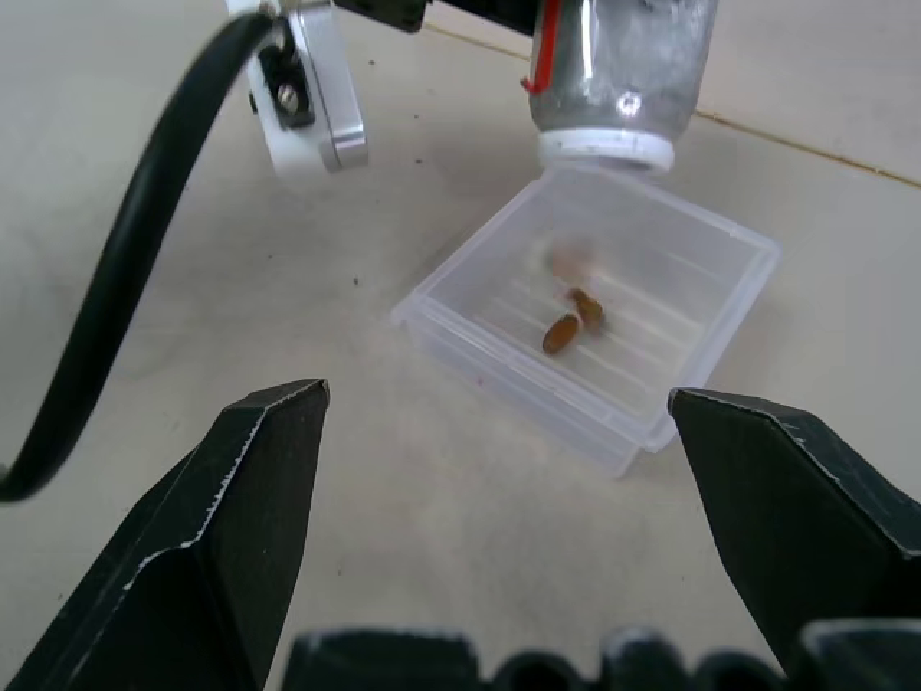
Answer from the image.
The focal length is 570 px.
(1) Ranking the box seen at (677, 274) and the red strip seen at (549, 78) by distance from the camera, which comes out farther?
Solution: the box
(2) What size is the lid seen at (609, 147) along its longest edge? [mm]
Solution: My estimate is 41 mm.
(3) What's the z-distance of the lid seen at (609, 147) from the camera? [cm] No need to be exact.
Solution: 17 cm.
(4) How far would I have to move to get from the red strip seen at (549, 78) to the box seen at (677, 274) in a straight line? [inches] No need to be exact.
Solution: It's about 4 in.
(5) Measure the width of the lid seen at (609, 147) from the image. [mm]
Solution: 12 mm, roughly.
